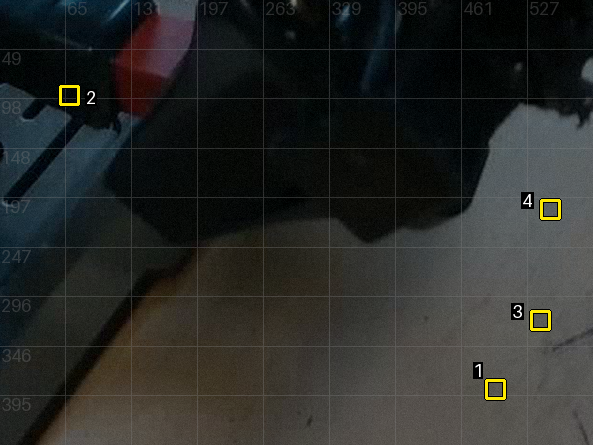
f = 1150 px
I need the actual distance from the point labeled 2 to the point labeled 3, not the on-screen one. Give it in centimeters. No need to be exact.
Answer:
approx. 20 cm
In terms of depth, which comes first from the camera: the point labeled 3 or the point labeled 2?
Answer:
the point labeled 2
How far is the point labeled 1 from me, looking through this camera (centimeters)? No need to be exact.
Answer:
approx. 36 cm
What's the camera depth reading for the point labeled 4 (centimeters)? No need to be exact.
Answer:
approx. 41 cm
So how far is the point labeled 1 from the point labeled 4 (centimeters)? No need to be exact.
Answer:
approx. 8 cm
